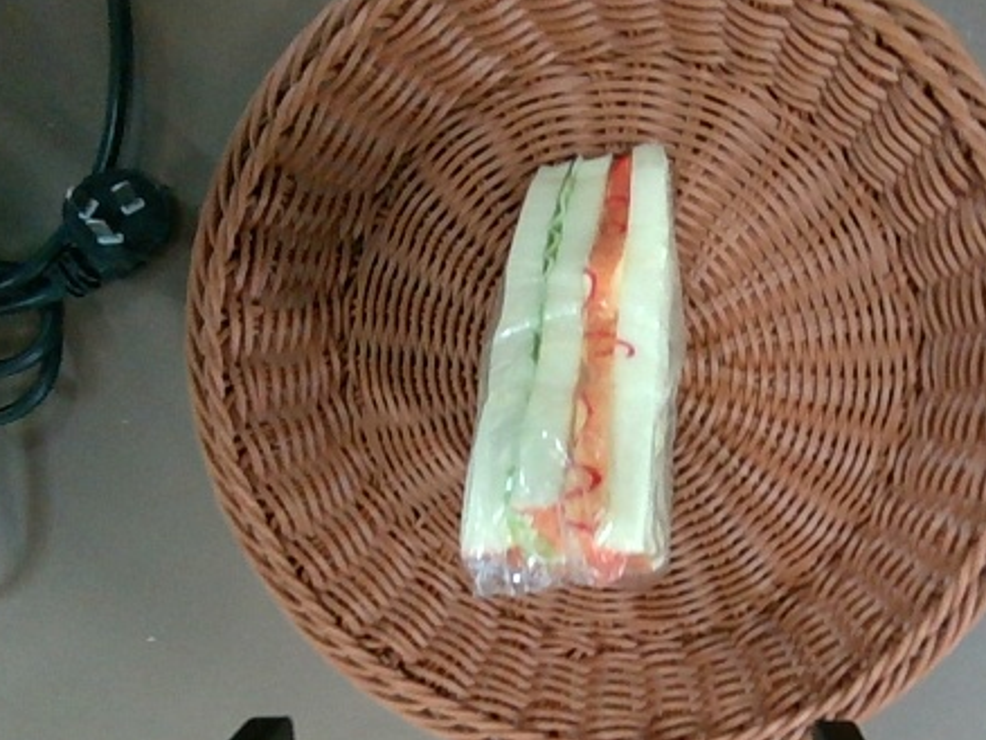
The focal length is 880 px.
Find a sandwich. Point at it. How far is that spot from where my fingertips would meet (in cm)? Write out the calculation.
Where the fingertips would meet: pixel (560, 732), depth ≈ 16.3 cm
Sandwich: pixel (579, 405), depth ≈ 23.6 cm
Ahead = object depth − fingertip depth = 23.6 − 16.3 = 7.3 cm
Right of the fingertips ≈ 0.0 cm
Down from the fingertips ≈ -6.5 cm
Total distance = √(ahead² + right² + down²) = √(7.3² + 0.0² + (-6.5)²) = 9.8 cm
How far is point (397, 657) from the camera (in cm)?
32.3
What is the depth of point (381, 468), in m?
0.346
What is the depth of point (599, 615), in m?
0.347
